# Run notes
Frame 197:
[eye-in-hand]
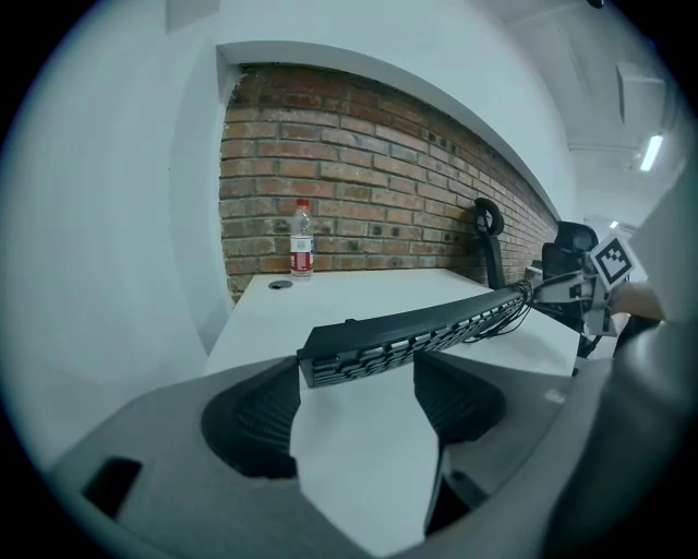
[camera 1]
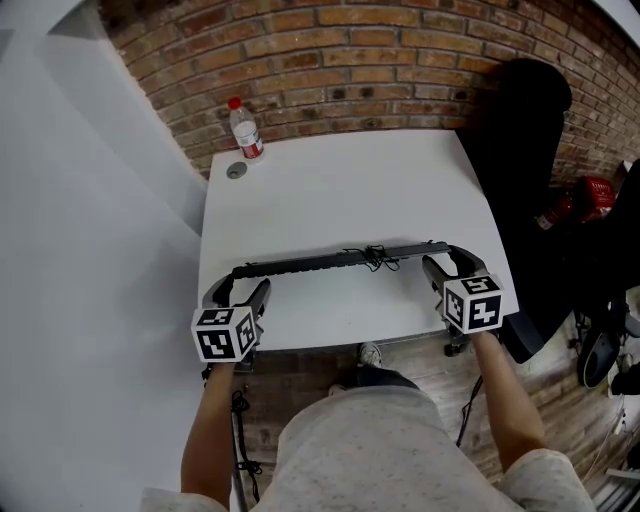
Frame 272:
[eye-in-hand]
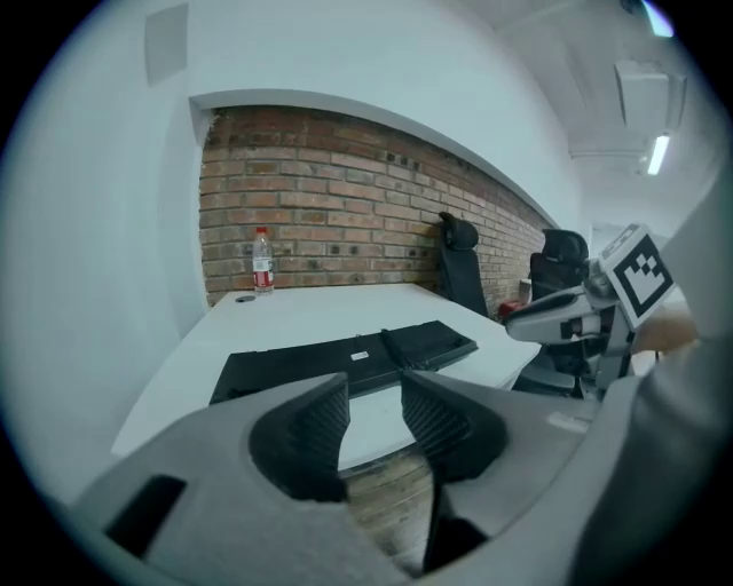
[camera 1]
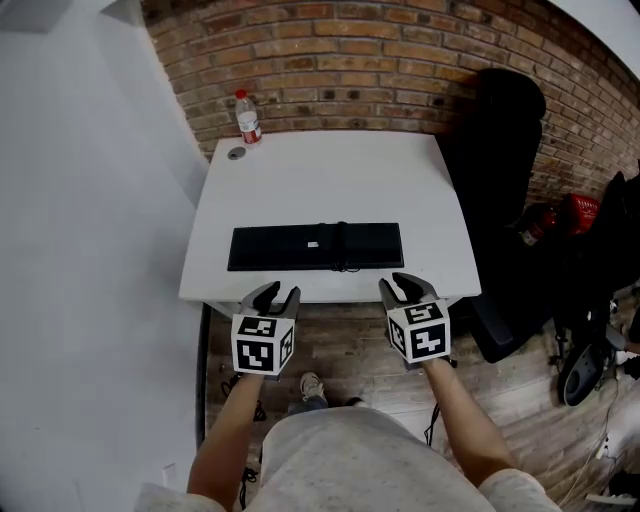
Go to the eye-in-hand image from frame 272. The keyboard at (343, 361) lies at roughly 10.1 inches from the camera.
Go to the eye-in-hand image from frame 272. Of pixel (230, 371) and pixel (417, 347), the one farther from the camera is pixel (417, 347).
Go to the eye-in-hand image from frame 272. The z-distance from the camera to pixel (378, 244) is 28.4 inches.
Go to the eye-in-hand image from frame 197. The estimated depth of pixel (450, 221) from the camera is 26.1 inches.
